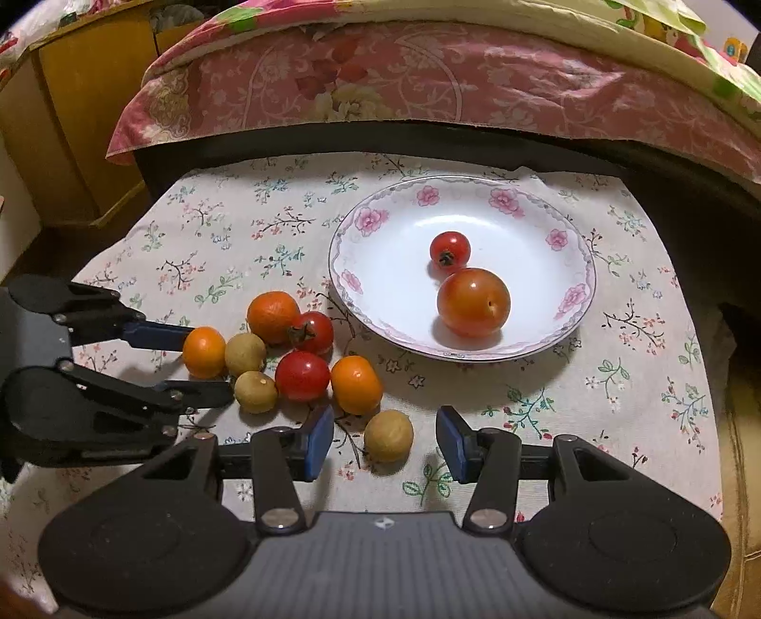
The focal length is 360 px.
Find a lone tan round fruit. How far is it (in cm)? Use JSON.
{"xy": [389, 436], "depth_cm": 16.9}
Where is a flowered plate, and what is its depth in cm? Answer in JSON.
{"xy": [343, 281], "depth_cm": 21.8}
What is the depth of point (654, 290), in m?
0.232
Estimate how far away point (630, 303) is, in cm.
22.8
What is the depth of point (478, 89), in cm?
28.0
